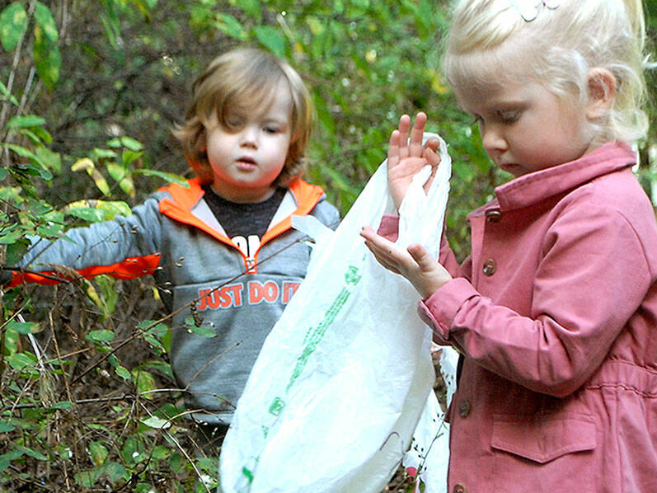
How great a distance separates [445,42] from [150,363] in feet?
3.17

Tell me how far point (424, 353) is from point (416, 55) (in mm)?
3779

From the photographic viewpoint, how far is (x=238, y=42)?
5.02m

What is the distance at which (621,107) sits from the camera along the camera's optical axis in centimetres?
205

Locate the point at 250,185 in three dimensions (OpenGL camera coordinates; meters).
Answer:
(-0.22, 0.17, -2.80)

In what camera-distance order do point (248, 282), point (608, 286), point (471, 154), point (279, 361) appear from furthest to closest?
point (471, 154) > point (248, 282) > point (279, 361) > point (608, 286)

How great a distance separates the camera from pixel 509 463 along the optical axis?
6.27 feet

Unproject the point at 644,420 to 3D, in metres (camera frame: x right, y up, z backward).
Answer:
(0.60, -0.33, -1.90)

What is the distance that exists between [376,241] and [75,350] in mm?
810

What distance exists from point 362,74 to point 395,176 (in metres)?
3.72

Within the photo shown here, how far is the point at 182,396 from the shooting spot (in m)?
2.69

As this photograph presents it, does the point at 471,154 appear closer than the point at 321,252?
No

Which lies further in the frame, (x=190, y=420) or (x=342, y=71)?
(x=342, y=71)

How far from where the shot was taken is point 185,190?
2.82 m

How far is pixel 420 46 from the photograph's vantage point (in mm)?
5547

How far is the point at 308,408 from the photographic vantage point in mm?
2097

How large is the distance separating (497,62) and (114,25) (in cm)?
209

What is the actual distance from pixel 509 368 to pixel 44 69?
7.22 ft

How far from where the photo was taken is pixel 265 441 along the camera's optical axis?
81.5 inches

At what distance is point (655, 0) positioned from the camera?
9.80 metres

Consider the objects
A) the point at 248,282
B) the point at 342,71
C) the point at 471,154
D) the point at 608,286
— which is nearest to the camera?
the point at 608,286

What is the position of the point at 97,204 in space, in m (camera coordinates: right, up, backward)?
(-0.67, 0.12, -2.85)

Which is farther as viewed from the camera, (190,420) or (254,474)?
(190,420)
